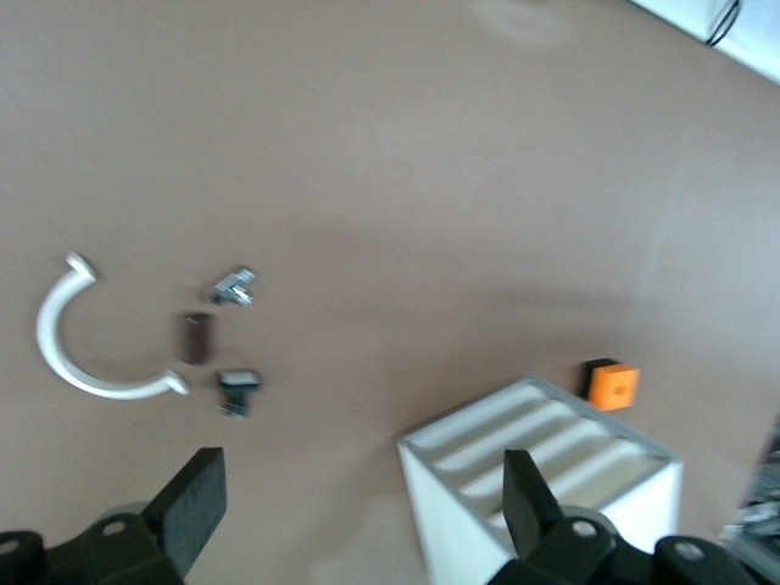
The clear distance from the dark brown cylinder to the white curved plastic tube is 0.7 in.
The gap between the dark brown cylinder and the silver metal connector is 0.6 in.
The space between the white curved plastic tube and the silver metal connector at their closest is 3.6 in.
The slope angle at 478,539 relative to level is 88°.
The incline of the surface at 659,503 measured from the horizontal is 1°.
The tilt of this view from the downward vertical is 29°.
